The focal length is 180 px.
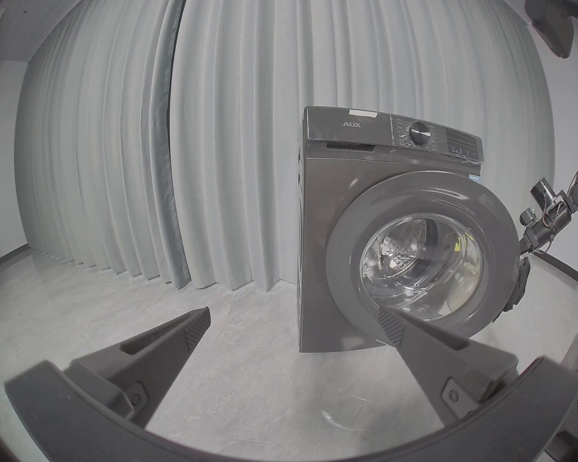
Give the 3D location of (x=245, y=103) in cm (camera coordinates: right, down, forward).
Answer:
(-20.1, -58.4, 70.1)

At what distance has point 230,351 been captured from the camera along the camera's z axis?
2.147ft

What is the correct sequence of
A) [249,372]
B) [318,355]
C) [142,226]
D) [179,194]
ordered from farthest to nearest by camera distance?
[142,226], [179,194], [318,355], [249,372]

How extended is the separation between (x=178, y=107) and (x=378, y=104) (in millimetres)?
984

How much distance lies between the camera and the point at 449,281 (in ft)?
1.73

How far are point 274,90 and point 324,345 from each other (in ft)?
3.77

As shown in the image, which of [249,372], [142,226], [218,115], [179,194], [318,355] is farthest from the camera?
[142,226]

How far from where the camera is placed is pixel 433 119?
28.13 inches

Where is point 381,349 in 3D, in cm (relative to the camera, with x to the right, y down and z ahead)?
(38.4, 50.4, 63.4)

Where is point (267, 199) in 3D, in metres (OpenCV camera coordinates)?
(-0.108, -0.155, 0.880)

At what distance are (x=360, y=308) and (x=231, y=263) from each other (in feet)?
2.34

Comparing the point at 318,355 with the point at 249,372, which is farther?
the point at 318,355

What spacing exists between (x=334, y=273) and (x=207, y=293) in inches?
33.23

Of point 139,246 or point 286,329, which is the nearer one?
point 286,329

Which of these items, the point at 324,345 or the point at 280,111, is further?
the point at 280,111

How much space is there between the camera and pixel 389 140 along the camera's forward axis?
1.214ft

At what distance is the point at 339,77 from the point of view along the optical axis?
0.67 m

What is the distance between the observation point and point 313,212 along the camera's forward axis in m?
0.45

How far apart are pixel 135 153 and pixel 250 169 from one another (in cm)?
70.5

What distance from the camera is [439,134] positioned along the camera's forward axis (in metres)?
0.36

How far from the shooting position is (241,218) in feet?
3.10

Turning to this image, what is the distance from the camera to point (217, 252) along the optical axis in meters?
0.98

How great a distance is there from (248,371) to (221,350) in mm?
153
